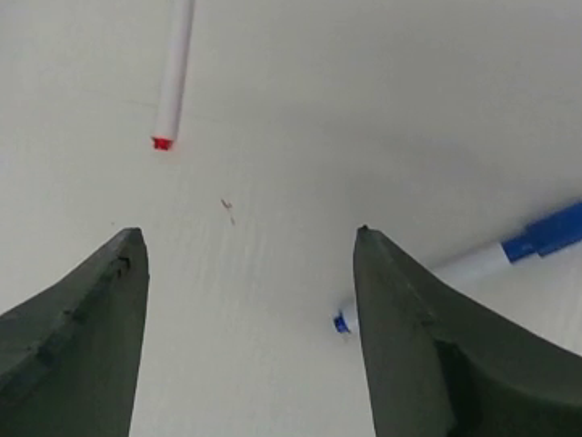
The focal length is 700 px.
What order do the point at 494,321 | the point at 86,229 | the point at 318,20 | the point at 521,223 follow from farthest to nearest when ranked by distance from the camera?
the point at 86,229
the point at 318,20
the point at 521,223
the point at 494,321

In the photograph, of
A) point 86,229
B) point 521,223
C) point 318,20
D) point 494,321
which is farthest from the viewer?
point 86,229

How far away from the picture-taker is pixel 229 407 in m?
0.304

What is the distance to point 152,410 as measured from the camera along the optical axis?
1.033 ft

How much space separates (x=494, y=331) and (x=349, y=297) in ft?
0.649

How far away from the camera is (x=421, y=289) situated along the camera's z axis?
0.107 m

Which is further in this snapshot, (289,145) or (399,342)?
(289,145)

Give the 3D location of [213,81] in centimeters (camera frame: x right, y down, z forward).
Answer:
(-3.5, -6.2, 30.7)

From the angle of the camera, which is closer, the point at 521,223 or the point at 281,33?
the point at 521,223

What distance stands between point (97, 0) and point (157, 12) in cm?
3.3

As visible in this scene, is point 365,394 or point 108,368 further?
point 365,394

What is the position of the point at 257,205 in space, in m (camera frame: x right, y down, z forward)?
(-0.015, -0.006, 0.301)

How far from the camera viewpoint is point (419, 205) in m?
0.282

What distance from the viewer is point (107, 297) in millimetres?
105

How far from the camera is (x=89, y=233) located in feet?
1.064

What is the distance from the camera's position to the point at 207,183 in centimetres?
30.8

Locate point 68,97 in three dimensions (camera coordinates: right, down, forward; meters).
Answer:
(-0.108, -0.059, 0.328)

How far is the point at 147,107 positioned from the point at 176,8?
0.047 metres

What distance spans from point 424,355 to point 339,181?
20.5 centimetres

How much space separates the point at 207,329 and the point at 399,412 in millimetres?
210

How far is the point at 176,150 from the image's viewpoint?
312 millimetres

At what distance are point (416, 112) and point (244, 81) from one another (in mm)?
76

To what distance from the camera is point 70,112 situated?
1.076 feet
